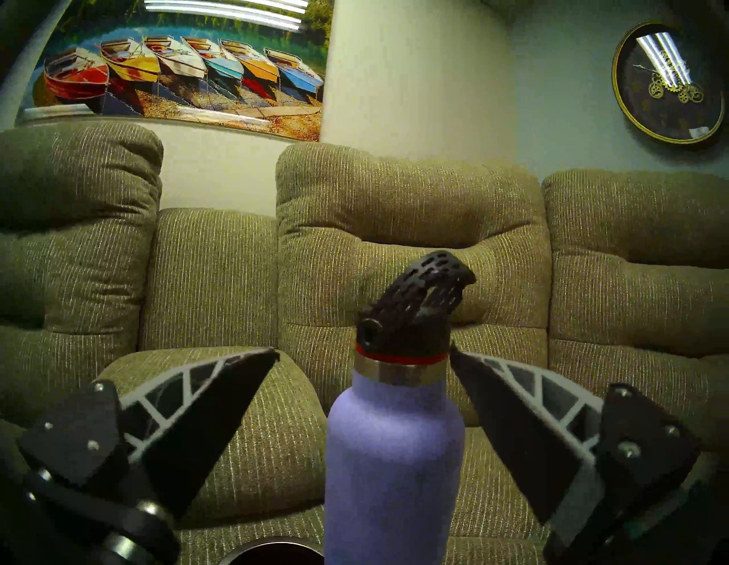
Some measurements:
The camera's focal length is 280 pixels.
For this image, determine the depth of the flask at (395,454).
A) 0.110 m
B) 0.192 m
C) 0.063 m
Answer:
A
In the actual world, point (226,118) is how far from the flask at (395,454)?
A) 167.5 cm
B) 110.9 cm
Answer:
B
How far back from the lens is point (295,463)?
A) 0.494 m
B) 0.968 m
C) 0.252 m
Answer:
C
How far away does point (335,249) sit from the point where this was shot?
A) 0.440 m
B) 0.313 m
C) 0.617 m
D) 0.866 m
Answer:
C
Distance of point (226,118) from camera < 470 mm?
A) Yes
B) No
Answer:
B
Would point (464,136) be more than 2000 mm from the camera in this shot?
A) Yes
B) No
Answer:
B
